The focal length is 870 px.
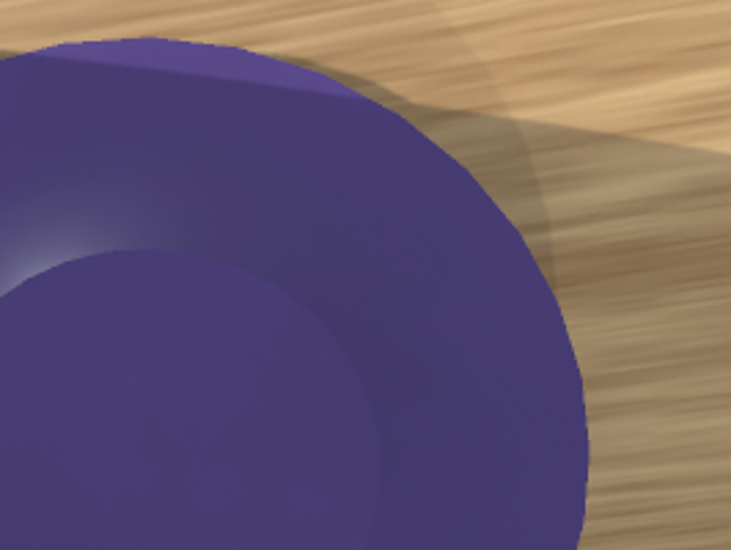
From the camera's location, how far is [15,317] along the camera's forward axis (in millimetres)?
179

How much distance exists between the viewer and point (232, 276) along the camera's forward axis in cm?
18.6

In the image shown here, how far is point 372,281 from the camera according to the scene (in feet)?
0.609

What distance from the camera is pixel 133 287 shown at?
0.600 feet

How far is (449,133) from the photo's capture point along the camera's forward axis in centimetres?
19.4

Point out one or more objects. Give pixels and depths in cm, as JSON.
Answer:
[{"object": "plate", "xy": [152, 441], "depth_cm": 18.9}]
